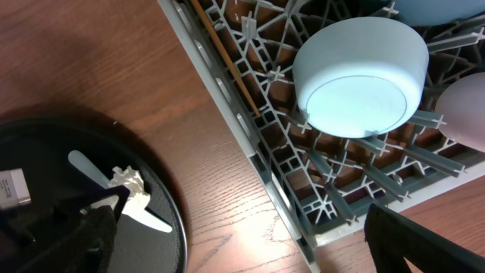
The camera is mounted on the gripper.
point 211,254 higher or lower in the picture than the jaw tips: lower
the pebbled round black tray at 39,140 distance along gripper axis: 22.8 centimetres
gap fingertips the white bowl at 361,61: 15.6 centimetres
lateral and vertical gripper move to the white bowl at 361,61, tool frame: right 9.0 centimetres; up 4.5 centimetres
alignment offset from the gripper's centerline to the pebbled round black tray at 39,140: left 27.8 centimetres; down 7.5 centimetres
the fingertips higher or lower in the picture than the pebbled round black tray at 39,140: lower
